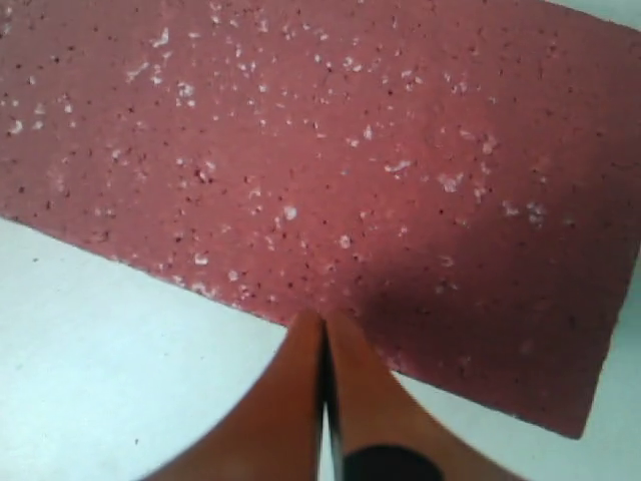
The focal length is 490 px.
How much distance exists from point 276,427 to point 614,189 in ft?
0.37

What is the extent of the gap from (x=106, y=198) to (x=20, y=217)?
0.084ft

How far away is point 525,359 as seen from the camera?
0.13m

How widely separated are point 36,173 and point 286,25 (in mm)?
86

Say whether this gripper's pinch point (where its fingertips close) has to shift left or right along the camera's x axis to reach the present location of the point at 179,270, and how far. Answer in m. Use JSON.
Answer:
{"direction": "left", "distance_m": 0.041}

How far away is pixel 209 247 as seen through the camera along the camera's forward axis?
14.0 centimetres

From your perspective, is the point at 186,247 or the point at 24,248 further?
the point at 24,248

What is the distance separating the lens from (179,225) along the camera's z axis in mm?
141

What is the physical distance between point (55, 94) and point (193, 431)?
0.13 metres

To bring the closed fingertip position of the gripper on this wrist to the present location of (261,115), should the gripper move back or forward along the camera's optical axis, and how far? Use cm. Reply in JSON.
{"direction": "forward", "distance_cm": 2.7}

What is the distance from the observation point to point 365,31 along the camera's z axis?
0.15 metres

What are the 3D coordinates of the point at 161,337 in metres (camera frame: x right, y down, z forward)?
(-0.063, 0.048, 0.198)

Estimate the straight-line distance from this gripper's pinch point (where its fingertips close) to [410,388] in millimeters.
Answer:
86

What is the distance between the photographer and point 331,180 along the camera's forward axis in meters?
0.14

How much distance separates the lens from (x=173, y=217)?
5.58 inches

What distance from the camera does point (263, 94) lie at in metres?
0.15

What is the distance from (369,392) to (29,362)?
0.577 ft

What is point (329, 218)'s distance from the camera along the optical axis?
0.14 metres

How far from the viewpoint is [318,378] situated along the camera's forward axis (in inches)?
3.50

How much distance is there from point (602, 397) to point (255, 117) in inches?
6.42

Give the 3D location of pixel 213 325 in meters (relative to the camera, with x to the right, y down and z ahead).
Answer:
(-0.042, 0.043, 0.197)

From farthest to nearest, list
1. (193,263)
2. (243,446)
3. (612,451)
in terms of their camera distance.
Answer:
(612,451), (193,263), (243,446)

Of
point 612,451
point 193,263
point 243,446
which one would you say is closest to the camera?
point 243,446

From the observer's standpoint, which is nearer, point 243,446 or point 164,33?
point 243,446

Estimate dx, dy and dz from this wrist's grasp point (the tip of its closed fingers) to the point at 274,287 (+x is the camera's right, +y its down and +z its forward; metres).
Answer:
(-0.014, -0.013, 0.017)

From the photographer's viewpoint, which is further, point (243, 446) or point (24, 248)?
point (24, 248)

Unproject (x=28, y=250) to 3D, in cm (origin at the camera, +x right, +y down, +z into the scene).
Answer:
(-11.9, 1.3, 20.4)
